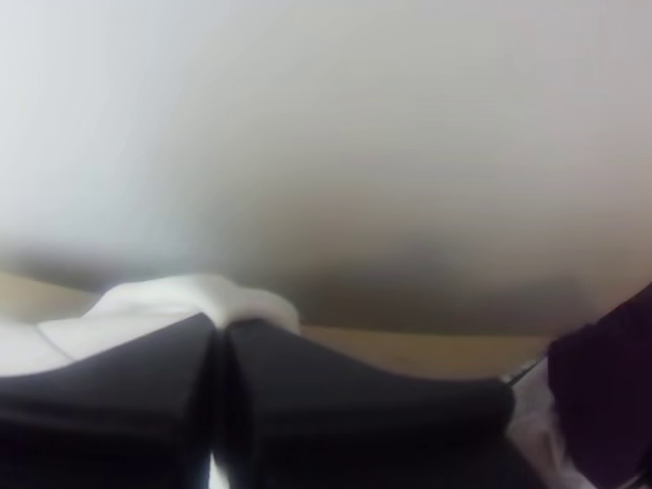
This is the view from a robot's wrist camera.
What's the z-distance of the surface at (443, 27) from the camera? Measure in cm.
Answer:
Approximately 42.1 cm.
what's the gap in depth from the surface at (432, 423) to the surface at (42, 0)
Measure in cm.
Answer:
Approximately 40.6 cm.
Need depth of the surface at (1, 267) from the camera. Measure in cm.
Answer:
Approximately 80.7 cm.
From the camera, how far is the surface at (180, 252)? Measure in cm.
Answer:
Approximately 64.4 cm.
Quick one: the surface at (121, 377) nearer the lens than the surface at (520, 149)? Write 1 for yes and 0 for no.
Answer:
1
